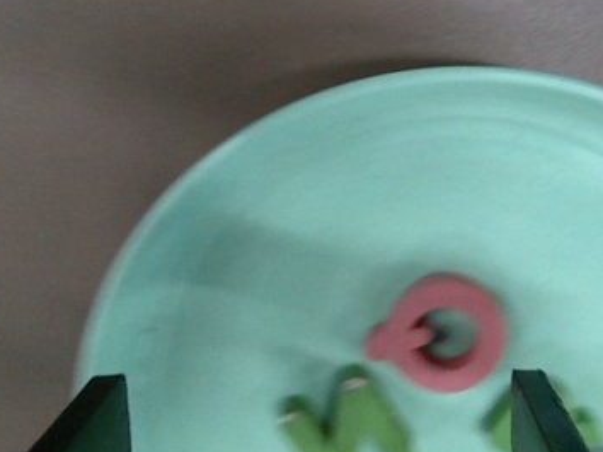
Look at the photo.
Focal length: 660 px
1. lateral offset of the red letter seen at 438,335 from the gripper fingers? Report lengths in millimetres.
That's 32 mm to the right.
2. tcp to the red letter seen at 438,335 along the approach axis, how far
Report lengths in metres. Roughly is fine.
0.02 m more.
